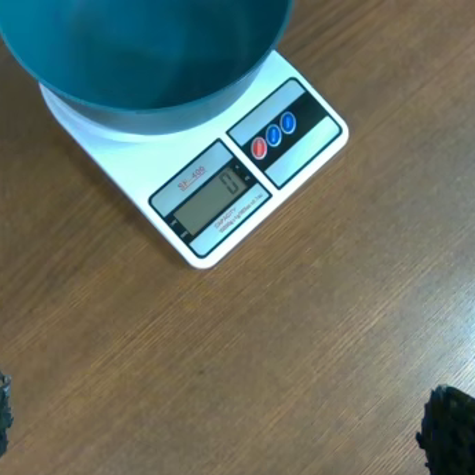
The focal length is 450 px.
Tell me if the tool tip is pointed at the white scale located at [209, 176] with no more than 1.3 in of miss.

Yep

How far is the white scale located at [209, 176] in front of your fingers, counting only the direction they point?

Around 22.9 cm forward.

